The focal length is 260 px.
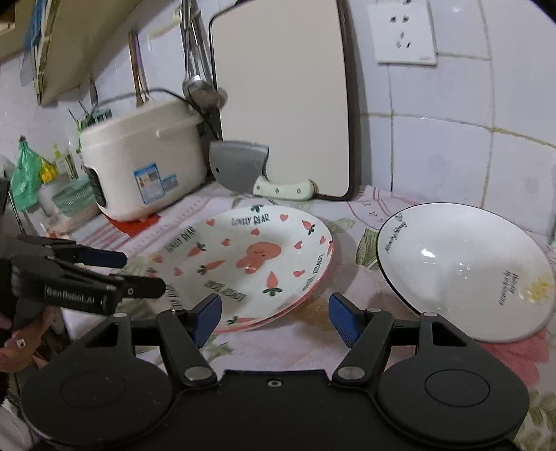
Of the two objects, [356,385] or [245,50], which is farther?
[245,50]

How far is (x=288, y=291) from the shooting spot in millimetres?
236

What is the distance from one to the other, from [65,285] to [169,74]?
0.636 meters

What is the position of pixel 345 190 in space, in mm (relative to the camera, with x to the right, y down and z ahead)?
(105, -73, 363)

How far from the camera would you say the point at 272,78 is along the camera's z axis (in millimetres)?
354

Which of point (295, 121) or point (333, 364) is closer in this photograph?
point (333, 364)

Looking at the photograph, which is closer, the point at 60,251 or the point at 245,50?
the point at 60,251

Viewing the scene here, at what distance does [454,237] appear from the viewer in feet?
0.794

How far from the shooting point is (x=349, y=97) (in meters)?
0.301

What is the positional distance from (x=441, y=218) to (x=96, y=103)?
1394 millimetres

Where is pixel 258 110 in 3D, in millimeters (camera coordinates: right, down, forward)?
(-27, -221, 399)

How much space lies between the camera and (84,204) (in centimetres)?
52.6

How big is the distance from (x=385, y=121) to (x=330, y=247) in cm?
23.0

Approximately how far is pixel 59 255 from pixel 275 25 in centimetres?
42.6

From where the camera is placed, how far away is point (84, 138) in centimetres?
35.9

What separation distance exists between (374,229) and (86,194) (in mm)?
652

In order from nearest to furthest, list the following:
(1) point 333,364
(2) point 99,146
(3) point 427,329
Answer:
(3) point 427,329
(1) point 333,364
(2) point 99,146

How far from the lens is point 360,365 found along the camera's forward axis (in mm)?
61

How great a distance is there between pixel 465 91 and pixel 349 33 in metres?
0.177

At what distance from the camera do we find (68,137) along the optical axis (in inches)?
46.66

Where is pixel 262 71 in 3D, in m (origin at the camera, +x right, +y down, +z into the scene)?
(-0.019, -0.277, 0.359)

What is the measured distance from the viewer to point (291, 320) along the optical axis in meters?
0.215

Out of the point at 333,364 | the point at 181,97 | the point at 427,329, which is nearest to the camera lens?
the point at 427,329
